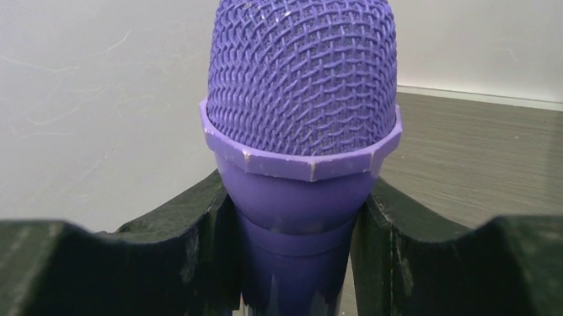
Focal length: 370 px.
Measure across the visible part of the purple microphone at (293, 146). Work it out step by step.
Physical size ≈ 4.2 cm
Endpoints: (214, 152), (399, 140)
Apparent size = √((399 − 214)² + (152 − 140)²) = 185 px
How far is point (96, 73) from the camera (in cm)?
52.8
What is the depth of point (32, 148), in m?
0.477
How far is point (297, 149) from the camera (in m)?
0.077
